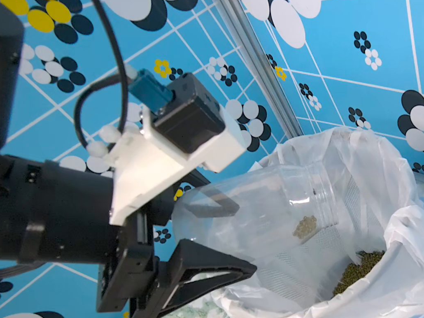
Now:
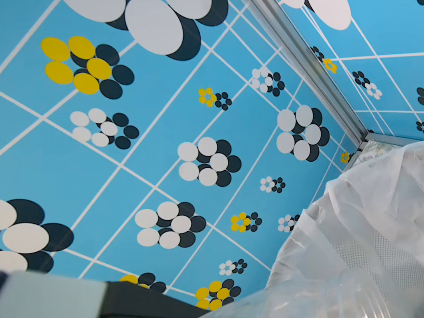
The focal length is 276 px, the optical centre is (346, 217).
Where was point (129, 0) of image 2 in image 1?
out of view
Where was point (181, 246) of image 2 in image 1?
hidden
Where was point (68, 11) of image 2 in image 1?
out of view
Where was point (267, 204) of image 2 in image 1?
hidden
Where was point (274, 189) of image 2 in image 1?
hidden
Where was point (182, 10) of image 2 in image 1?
out of view
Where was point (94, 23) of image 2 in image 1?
out of view
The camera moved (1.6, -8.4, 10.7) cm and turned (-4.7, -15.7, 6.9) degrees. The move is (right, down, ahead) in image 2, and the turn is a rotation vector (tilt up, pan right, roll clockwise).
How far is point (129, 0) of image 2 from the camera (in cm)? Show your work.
Match in image 1: out of view, so can't triangulate
Depth by eye ≈ 41.3 cm
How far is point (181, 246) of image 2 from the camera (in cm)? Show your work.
Match in image 1: hidden, so can't triangulate
Depth by eye ≈ 56.8 cm
